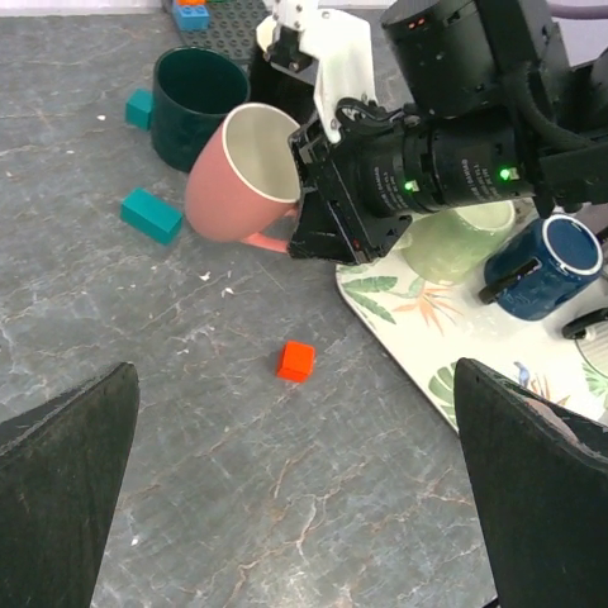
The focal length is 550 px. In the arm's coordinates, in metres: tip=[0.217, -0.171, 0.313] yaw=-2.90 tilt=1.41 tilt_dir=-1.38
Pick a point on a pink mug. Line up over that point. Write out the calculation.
Pink mug: at (242, 193)
Spot straight below the gripper: (175, 528)
Error right in the picture ≈ 0.012 m
Error up in the picture ≈ 0.209 m
Picture right, in the arm's axes = (cos(yaw), sin(yaw)) = (cos(-2.90), sin(-2.90)) = (-0.971, -0.239)
Picture up, in the arm's axes = (-sin(yaw), cos(yaw)) = (0.239, -0.971)
Move = error right × picture right + error up × picture up = 0.012 × (-0.971, -0.239) + 0.209 × (0.239, -0.971) = (0.038, -0.206) m
Goal = tip + move = (0.217, -0.171) + (0.038, -0.206) = (0.255, -0.377) m
Length of the move = √(0.038² + (-0.206)²) = 0.209 m
Lined up before moving (within 0.02 m)? 0.209 ≥ 0.02, so no
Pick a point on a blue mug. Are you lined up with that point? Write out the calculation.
Blue mug: at (544, 266)
Spot straight below the gripper: (175, 528)
Error right in the picture ≈ 0.315 m
Error up in the picture ≈ 0.231 m
Picture right, in the arm's axes = (cos(yaw), sin(yaw)) = (cos(-2.90), sin(-2.90)) = (-0.971, -0.239)
Picture up, in the arm's axes = (-sin(yaw), cos(yaw)) = (0.239, -0.971)
Move = error right × picture right + error up × picture up = 0.315 × (-0.971, -0.239) + 0.231 × (0.239, -0.971) = (-0.251, -0.300) m
Goal = tip + move = (0.217, -0.171) + (-0.251, -0.300) = (-0.034, -0.471) m
Length of the move = √((-0.251)² + (-0.300)²) = 0.391 m
Lined up (within 0.02 m)? 0.391 ≥ 0.02, so no
